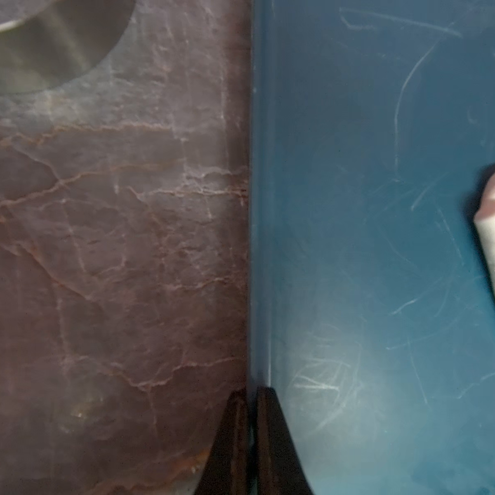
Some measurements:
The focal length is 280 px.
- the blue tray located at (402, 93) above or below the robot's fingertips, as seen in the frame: above
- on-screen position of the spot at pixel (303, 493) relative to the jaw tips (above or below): below
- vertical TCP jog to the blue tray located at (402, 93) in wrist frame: up 8.9cm
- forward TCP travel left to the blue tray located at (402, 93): 5.1cm
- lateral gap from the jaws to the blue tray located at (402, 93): right 5.5cm
